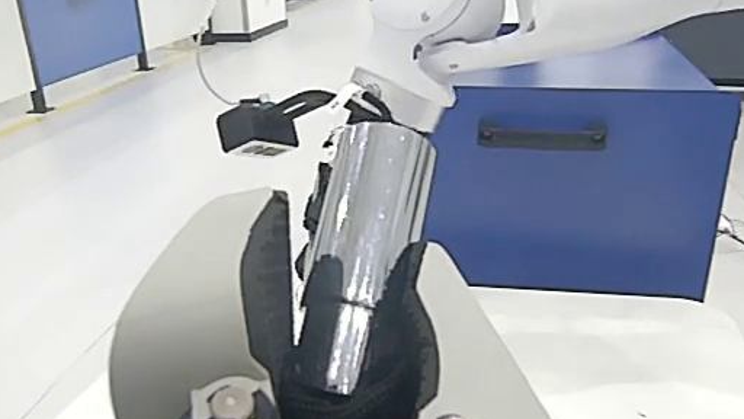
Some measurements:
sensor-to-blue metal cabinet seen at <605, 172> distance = 769 mm
